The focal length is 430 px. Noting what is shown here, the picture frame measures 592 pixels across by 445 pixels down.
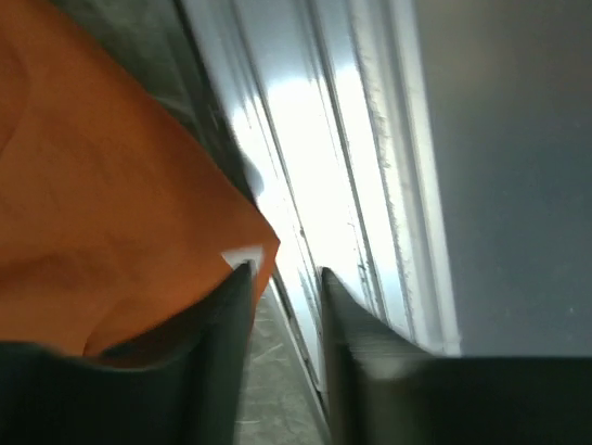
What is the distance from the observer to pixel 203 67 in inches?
6.54

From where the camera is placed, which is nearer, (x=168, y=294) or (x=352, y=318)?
(x=352, y=318)

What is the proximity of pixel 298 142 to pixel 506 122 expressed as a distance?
10.1cm

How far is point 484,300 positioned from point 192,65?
19.7 centimetres

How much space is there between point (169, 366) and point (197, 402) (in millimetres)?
12

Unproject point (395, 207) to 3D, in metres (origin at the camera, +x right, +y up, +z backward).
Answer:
(0.049, 0.007, -0.207)

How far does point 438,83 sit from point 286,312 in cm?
13.2

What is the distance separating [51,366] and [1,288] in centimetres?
19.0

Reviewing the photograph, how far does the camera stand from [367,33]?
0.560 ft

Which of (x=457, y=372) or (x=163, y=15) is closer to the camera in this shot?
(x=457, y=372)

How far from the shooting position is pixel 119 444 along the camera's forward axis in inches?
1.95

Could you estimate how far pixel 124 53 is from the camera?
159 millimetres

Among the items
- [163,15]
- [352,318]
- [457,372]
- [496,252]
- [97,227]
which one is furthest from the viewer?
[496,252]

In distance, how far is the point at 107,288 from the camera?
197 millimetres

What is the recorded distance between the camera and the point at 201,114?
0.173 metres

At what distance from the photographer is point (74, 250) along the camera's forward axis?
0.184m

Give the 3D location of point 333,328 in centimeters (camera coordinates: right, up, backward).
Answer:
(0.8, -2.3, -9.1)

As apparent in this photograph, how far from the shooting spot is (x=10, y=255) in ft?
0.592

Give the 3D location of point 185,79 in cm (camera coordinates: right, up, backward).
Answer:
(-4.3, 5.6, -16.7)

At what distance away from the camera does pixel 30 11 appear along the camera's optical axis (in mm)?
147

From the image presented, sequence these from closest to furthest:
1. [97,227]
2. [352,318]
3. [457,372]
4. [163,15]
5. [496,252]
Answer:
[457,372] → [352,318] → [163,15] → [97,227] → [496,252]

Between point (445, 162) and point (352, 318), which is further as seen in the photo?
point (445, 162)

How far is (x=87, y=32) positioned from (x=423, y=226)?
16.8 centimetres
